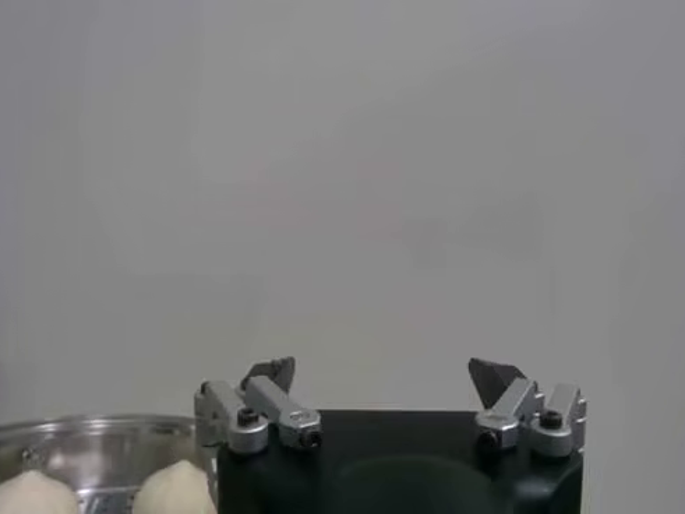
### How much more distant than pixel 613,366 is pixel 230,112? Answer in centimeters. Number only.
24.0

